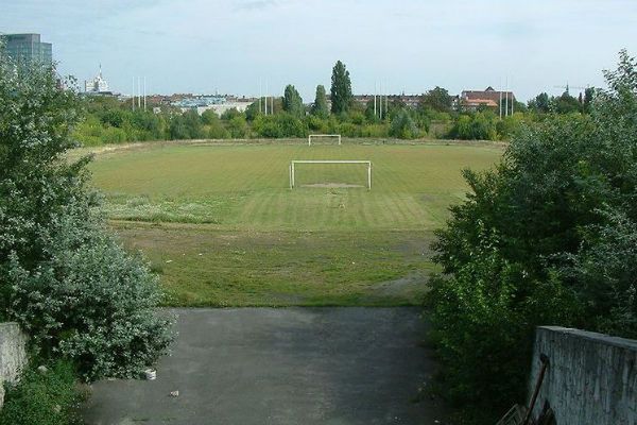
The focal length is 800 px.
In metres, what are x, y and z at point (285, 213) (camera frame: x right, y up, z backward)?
(-1.72, -0.03, -41.19)

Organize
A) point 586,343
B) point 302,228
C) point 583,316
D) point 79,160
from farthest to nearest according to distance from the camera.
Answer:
point 302,228 → point 79,160 → point 583,316 → point 586,343

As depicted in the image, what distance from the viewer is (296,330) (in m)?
17.7

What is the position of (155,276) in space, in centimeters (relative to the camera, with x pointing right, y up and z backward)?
(-335, -132, -1641)

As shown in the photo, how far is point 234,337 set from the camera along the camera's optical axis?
678 inches

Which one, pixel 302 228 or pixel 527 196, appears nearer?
pixel 527 196

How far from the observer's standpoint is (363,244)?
31156 mm

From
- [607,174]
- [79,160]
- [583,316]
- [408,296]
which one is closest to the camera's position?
[583,316]

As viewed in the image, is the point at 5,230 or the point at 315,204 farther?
the point at 315,204

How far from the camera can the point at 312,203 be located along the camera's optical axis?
4494cm

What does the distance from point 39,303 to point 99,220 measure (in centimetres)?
269

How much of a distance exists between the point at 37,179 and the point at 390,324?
8.24 metres

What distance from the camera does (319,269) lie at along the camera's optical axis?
2606cm

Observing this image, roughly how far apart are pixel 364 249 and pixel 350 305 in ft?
33.7

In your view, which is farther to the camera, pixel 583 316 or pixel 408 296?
pixel 408 296

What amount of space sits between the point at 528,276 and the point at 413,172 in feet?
171

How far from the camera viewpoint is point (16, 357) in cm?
1364

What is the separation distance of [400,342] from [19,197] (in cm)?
830

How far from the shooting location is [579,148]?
1562 centimetres

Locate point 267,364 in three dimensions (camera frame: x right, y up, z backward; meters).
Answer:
(-1.01, -2.97, -15.59)

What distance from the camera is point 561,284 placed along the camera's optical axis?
12078 mm

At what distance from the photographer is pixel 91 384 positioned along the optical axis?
14.5m

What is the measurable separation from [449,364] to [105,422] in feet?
19.3
